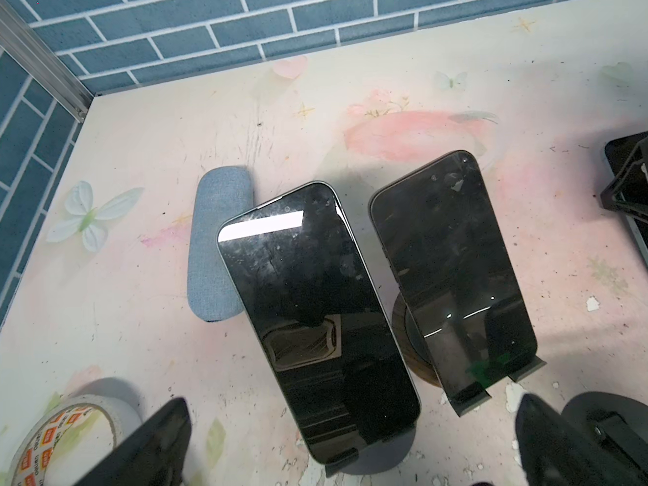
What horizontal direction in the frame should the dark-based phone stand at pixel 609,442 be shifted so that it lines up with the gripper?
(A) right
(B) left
B
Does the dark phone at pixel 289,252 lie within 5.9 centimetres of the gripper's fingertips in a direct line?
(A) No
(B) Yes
A
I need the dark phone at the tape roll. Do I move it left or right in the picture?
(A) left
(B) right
A
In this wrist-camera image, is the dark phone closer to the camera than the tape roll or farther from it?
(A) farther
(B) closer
B
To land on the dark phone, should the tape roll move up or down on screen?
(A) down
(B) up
B
